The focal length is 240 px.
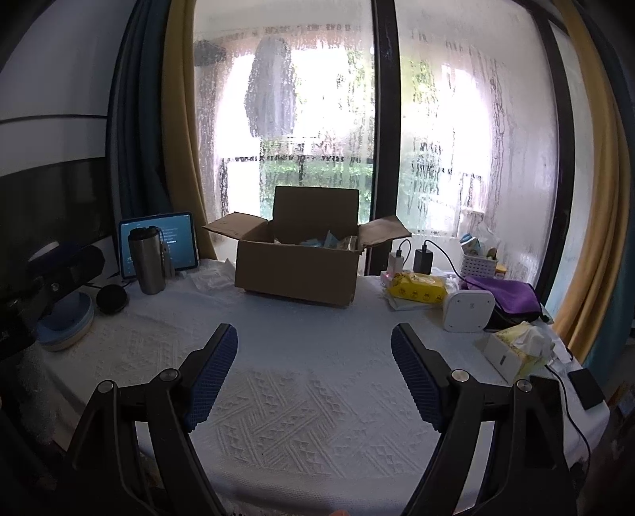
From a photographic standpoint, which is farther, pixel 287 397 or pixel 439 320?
pixel 439 320

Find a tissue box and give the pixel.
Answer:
(515, 353)

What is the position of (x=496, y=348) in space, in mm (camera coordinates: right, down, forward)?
(315, 154, 314)

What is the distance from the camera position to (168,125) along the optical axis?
531 millimetres

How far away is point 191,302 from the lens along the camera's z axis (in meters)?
0.509

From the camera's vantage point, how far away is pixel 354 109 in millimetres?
657

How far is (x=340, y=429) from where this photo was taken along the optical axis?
254mm

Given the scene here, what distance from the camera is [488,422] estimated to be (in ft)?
0.720

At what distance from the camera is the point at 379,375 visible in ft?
1.125

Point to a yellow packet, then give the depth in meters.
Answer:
(417, 292), 0.500 meters

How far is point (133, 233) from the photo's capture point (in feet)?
1.523

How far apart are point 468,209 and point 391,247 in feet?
1.027

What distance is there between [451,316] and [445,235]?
1.371 ft

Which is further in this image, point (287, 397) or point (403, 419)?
point (287, 397)

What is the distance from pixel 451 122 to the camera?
1.956 ft

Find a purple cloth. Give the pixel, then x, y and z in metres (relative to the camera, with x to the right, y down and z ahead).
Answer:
[504,292], at (0.448, 0.078, 0.443)

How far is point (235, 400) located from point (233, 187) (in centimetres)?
69.7

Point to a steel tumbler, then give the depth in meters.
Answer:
[147, 260], 0.487 meters

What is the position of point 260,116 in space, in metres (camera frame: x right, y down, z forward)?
(-0.176, -0.469, 0.690)

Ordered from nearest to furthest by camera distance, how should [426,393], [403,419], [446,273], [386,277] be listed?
[426,393] < [403,419] < [386,277] < [446,273]

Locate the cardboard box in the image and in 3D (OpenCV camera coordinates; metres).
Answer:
(296, 270), at (-0.039, 0.024, 0.517)

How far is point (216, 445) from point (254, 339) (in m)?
0.221

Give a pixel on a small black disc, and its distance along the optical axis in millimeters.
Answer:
[112,299], 417 millimeters
